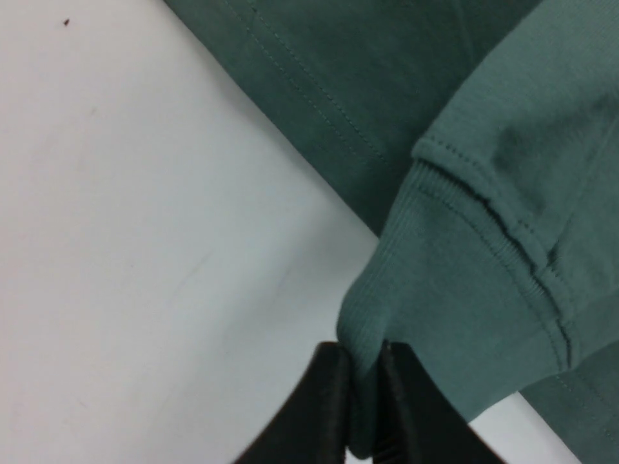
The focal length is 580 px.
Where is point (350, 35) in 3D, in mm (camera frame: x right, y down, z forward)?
(14, -65, 194)

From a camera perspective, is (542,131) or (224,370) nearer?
(542,131)

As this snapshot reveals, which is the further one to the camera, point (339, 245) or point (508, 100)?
point (339, 245)

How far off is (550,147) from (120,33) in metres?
0.150

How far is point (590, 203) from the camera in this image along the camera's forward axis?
168 mm

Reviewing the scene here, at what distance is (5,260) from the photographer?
25.0 cm

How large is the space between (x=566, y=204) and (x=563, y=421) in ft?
0.305

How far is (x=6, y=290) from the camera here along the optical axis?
254 mm

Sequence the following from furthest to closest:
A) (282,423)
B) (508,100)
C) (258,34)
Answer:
(258,34) → (508,100) → (282,423)

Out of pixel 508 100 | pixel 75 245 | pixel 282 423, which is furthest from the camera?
pixel 75 245

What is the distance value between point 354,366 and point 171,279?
5.60 inches

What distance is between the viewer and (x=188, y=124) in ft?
0.706

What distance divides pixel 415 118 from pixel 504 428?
0.126m

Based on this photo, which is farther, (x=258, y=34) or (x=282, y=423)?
(x=258, y=34)

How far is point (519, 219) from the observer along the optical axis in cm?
16.2

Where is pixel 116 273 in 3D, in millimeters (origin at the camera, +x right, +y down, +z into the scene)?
(-77, 17, 241)

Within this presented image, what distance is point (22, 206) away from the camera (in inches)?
9.45

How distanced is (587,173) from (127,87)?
159 mm

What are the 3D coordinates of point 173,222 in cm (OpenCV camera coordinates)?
(-5.2, -0.4, 22.8)

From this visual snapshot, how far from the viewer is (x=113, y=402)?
260 mm

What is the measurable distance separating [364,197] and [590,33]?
0.087 meters

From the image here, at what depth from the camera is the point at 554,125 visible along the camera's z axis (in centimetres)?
16.2

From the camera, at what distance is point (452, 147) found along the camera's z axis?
0.531 feet
